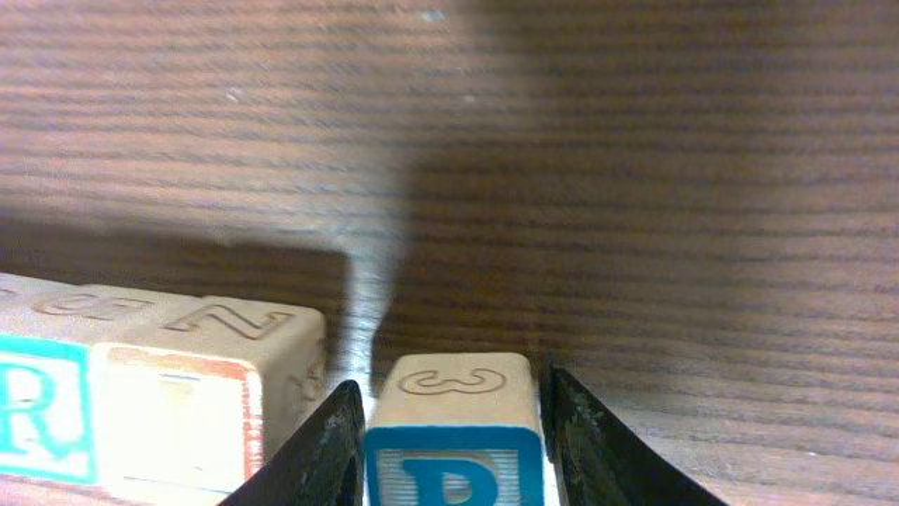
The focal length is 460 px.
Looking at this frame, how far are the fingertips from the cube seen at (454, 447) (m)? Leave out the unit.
0.021
